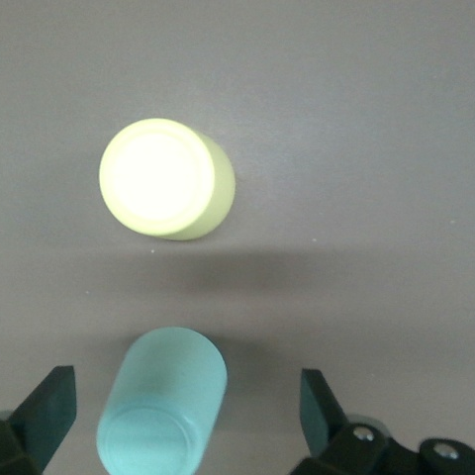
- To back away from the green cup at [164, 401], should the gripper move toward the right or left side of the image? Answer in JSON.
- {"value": "right"}
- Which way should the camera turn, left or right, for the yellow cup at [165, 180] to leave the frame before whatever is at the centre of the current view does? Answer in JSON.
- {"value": "right"}
